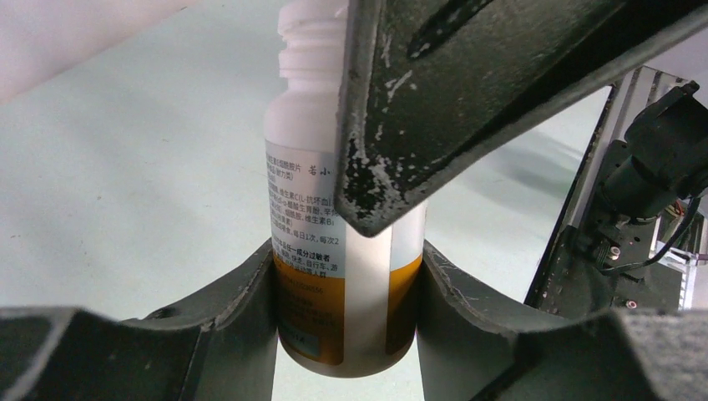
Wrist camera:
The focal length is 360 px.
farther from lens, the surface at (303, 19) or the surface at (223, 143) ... surface at (223, 143)
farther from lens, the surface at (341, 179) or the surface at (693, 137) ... surface at (693, 137)
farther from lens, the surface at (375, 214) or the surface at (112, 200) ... surface at (112, 200)
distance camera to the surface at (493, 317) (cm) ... 6.9
